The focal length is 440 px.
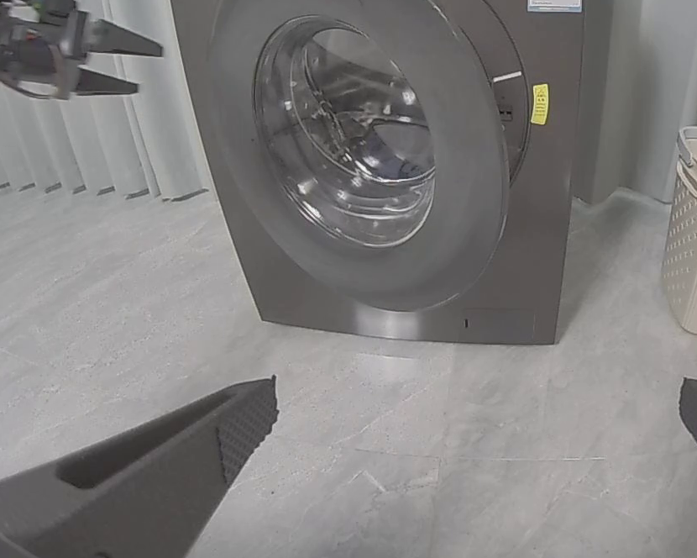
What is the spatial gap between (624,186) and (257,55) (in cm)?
109.0

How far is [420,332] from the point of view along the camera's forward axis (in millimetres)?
836

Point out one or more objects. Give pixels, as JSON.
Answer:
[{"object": "machine", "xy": [380, 94]}]

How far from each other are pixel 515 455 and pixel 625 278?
1.649 ft

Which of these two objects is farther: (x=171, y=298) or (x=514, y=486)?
(x=171, y=298)

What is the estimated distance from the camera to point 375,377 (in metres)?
0.83

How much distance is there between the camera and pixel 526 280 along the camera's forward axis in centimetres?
68.2

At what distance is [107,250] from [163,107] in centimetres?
47.4

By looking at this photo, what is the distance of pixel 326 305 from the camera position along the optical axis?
867 millimetres

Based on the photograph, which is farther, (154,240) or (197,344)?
(154,240)

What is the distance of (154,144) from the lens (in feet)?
4.53

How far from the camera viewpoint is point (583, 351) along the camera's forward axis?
75.8 centimetres

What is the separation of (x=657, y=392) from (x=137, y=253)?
53.22 inches

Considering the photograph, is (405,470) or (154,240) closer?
(405,470)

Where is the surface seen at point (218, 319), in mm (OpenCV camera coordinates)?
(-293, 97, 1026)

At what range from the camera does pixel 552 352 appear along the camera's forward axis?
2.543ft

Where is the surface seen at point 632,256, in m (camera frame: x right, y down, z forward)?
(0.671, -0.025, 0.911)

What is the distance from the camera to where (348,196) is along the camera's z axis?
69.8 cm
